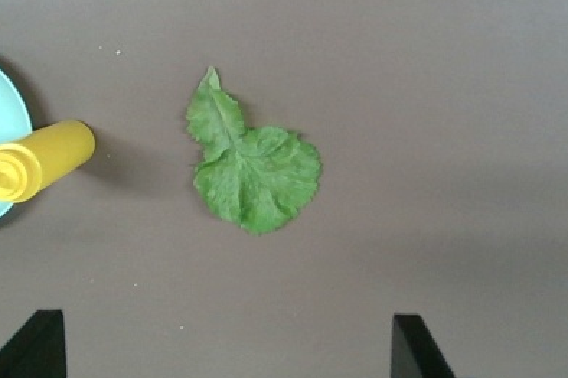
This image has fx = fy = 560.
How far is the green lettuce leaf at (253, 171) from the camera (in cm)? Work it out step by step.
True span: about 14.1 cm
Opposite edges: (188, 121), (300, 208)
Apparent span = sqrt((300 - 188)^2 + (208 - 121)^2) = 142 px
Distance = focal length * true span / apparent span = 560 * 14.1 / 142 = 55.6 cm
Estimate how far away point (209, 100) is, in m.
0.546
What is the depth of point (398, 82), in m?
0.546
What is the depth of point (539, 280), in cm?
57.3
